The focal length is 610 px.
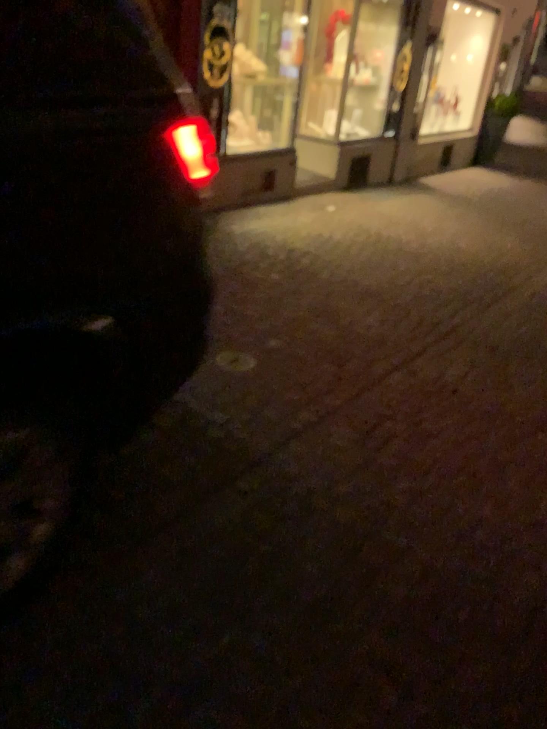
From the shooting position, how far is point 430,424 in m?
2.78

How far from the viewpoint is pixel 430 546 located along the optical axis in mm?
1962

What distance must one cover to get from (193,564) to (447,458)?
1.19 meters

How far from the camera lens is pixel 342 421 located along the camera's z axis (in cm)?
270

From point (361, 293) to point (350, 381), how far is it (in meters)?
1.44

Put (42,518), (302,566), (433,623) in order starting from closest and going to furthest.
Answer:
(42,518) → (433,623) → (302,566)

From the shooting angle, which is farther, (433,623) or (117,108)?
(433,623)

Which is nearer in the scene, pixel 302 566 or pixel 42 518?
pixel 42 518

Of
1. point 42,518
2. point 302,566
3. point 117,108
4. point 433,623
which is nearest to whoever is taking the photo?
point 117,108

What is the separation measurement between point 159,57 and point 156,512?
4.29 ft

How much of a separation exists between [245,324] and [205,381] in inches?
28.8

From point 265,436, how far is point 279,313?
1.39 m

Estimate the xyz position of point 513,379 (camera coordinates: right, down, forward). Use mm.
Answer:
(1308, 121, 3346)

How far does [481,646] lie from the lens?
1597mm

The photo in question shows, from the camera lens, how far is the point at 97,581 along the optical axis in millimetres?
1668

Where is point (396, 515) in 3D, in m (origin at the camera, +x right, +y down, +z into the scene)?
(0.42, 0.54, 2.10)

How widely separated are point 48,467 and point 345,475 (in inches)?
46.2

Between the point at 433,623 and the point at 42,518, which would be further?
the point at 433,623

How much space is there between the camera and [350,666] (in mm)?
1479

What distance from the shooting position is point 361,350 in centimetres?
348

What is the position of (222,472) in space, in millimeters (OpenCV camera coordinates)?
(-182, 421, 2229)

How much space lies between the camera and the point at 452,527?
2068mm

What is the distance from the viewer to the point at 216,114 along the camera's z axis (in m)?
1.70
